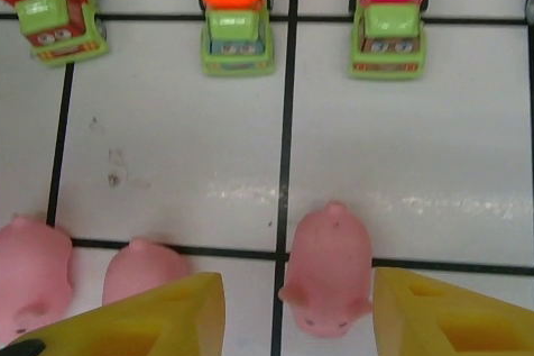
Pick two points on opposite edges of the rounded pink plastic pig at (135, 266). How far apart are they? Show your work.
Real size ≈ 2.6 cm
Edges: (106, 277), (175, 251)
Size in pixels = √((175 - 106)² + (277 - 251)²) = 74 px
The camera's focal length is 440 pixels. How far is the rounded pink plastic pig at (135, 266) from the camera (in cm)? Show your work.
Depth = focal length × real size / size in pixels = 440 × 2.6 / 74 = 15.5 cm
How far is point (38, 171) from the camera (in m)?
0.193
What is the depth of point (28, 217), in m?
0.190
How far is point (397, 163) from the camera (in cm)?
17.9
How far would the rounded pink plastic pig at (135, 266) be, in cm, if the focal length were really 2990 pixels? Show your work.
Depth = focal length × real size / size in pixels = 2990 × 2.6 / 74 = 105.1 cm
